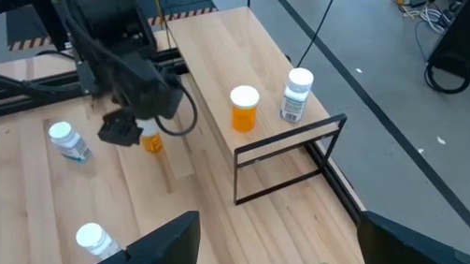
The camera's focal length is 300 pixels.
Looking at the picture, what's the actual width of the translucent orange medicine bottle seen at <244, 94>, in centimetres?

Roughly 3.8 centimetres

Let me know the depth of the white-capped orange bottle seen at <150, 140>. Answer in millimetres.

Roughly 625 millimetres

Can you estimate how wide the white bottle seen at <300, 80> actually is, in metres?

Roughly 0.037 metres

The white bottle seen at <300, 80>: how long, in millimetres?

Roughly 90 millimetres

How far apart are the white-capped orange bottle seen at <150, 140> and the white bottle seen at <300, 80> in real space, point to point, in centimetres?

Roughly 33.2 centimetres

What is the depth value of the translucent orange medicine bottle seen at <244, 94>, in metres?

Roughly 0.475 metres

